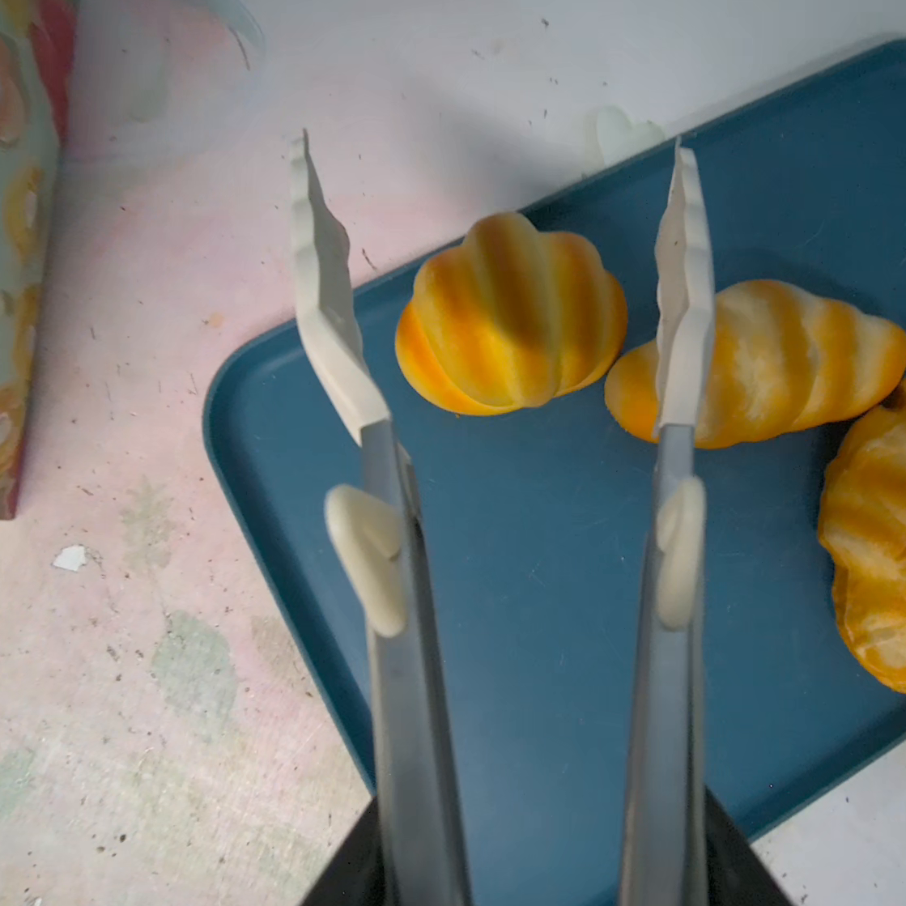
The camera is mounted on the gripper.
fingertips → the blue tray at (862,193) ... 297mm
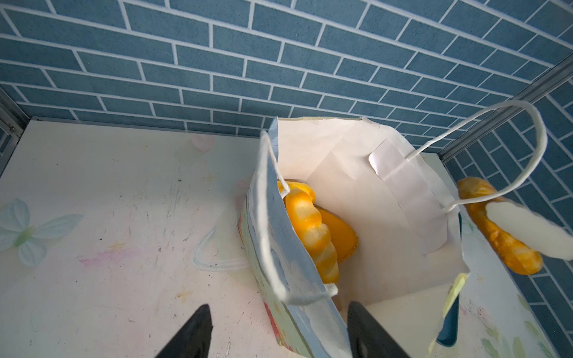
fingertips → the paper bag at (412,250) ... 186mm
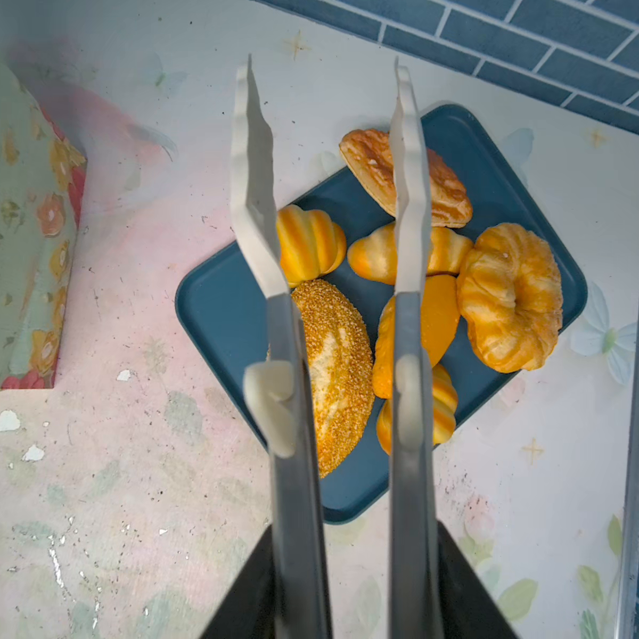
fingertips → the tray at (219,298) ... 301mm
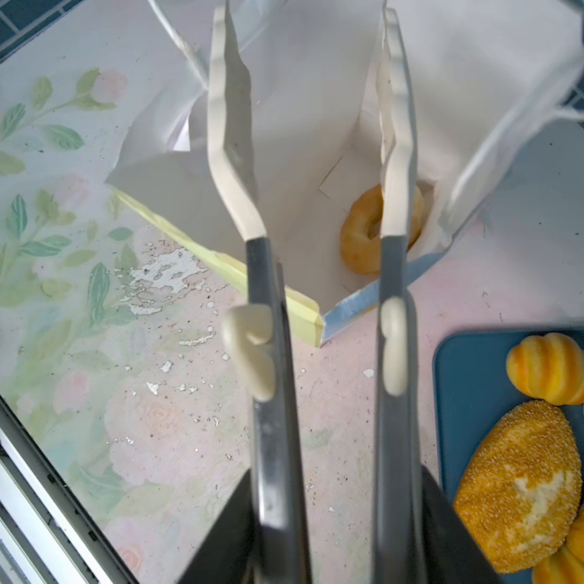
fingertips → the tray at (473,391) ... 355mm
